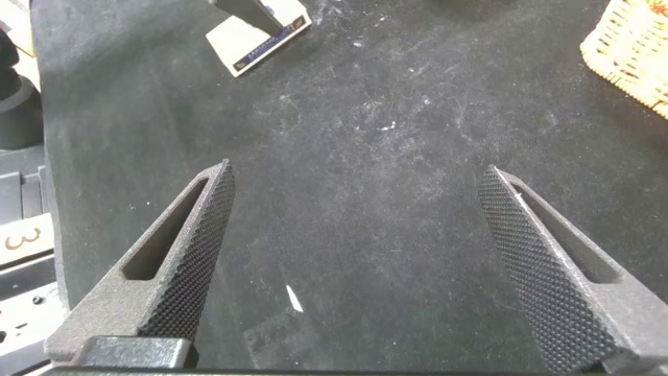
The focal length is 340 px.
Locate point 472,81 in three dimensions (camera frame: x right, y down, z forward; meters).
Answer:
(0.112, -0.087, 0.269)

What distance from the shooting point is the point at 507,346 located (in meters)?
0.194

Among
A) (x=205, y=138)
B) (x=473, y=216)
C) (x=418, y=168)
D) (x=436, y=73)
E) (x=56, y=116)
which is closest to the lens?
(x=473, y=216)

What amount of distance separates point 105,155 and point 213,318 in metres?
0.229

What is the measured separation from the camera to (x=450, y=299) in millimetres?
212

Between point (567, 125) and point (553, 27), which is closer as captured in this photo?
point (567, 125)

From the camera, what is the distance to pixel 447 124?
0.853ft

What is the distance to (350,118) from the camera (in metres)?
0.287

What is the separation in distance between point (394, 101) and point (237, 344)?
221mm

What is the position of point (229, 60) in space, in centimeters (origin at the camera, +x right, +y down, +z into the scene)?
(-10.3, -13.2, 33.9)

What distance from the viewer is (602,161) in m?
0.219

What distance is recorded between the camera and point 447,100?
0.268m

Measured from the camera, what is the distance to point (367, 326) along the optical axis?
219mm

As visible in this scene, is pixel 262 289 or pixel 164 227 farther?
pixel 262 289

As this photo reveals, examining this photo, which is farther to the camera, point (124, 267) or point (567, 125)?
point (567, 125)

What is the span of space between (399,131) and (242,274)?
164mm

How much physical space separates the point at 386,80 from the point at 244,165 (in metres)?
0.144

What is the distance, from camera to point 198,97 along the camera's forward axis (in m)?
0.351

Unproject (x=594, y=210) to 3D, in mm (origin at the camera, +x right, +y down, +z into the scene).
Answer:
(164, 12, 209)

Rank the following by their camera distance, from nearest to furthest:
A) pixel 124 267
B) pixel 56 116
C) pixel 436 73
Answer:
pixel 124 267
pixel 436 73
pixel 56 116

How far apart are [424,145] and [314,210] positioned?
0.097m

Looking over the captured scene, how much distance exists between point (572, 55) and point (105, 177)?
43.3cm

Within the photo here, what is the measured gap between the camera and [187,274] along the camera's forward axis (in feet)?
0.322
